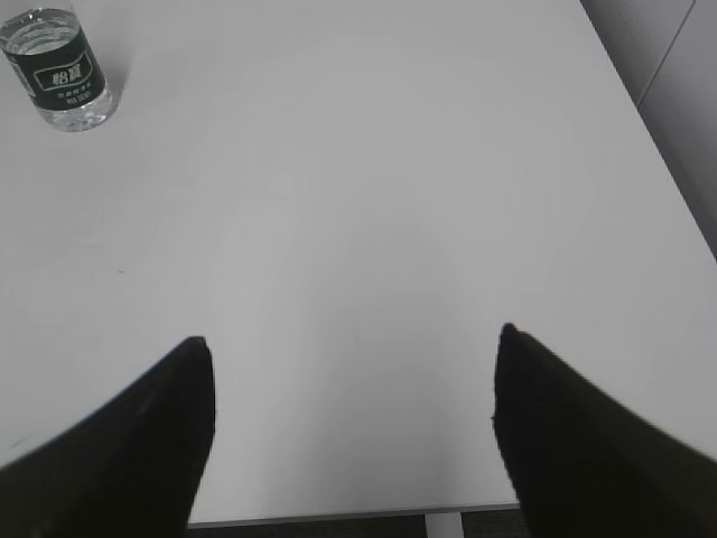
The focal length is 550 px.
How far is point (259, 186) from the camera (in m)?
0.438
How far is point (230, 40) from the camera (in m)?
0.551
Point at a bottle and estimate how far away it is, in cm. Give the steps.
Location: (58, 70)
Opposite edges: (21, 82), (89, 44)
Size in pixels = √((89 - 21)² + (82 - 44)²) = 78 px
Physical size ≈ 6.0 cm
Depth = focal length · physical size / size in pixels = 550 · 6.0 / 78 = 42.3 cm
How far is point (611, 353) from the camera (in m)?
0.358
